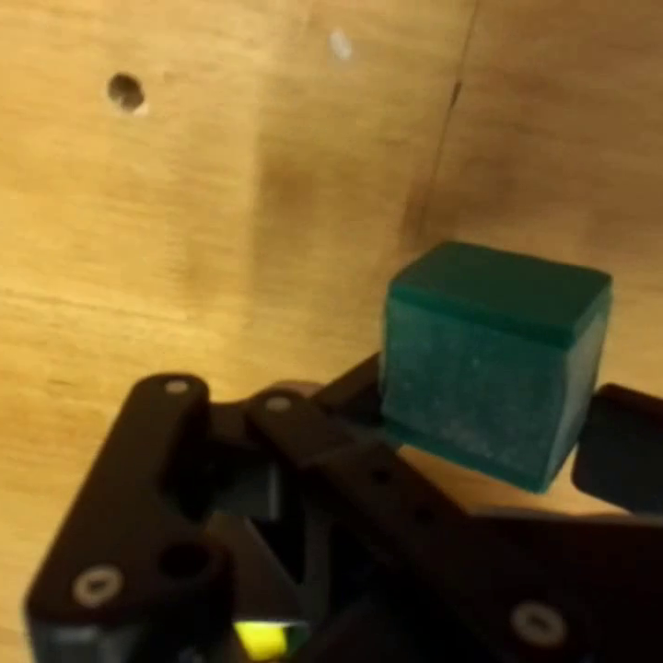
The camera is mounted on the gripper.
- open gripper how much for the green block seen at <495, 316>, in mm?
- Edge to edge, the green block seen at <495, 316> spans 42 millimetres.
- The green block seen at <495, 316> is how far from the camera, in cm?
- Measured from the camera, the green block seen at <495, 316> is 12.1 centimetres away.
